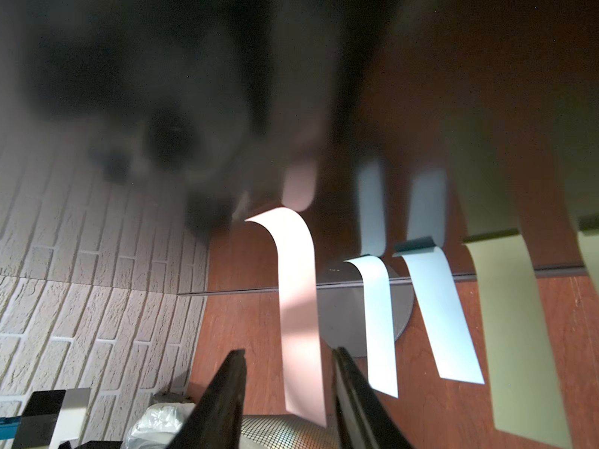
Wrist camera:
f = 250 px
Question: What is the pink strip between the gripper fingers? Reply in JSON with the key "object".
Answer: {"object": "sticky note"}

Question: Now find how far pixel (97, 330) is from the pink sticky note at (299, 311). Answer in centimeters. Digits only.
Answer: 79.3

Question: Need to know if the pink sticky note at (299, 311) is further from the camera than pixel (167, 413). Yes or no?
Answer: No

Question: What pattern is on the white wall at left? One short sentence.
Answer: The wall has a brick pattern.

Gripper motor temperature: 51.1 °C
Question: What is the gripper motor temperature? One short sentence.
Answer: The gripper motor temperature is 51.1 °C.

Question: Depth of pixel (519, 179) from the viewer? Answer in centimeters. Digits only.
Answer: 7.2

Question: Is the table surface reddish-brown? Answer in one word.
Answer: Yes

